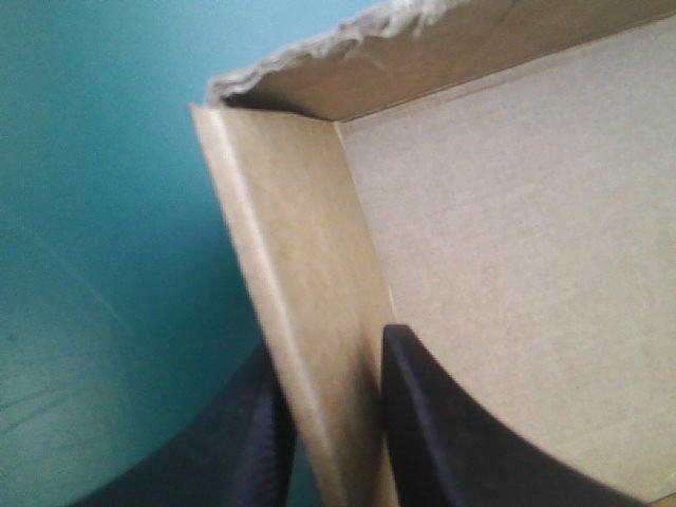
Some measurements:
Say which is more distant from the camera: pixel column 74, row 68 or pixel column 454, row 447.
Answer:
pixel column 74, row 68
Say whether pixel column 337, row 467 is located less than 3.6 centimetres from the camera that shot this. Write 1 for yes and 0 for no.
Answer:
0
For pixel column 99, row 471 and pixel column 317, row 405, whose distance to the camera is larger?
Answer:
pixel column 99, row 471
Give me the range from the camera to pixel column 499, row 461. (in cm) Roughly is fine.
Answer:
7
